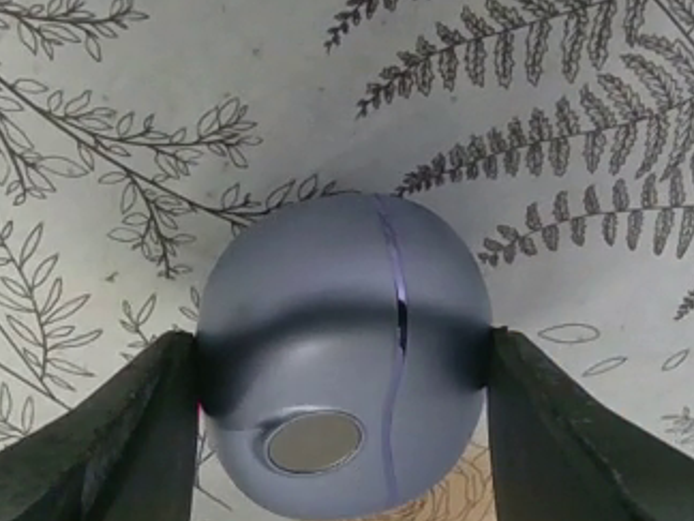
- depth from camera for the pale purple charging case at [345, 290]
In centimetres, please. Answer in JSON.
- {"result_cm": 13.3}
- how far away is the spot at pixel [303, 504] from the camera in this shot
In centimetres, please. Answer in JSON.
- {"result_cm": 15.5}
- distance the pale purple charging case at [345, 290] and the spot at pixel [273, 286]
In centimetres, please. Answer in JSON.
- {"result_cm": 1.1}
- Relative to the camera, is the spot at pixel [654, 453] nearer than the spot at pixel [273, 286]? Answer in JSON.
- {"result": true}
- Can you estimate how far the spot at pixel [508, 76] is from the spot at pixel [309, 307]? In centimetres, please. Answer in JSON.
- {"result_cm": 4.8}
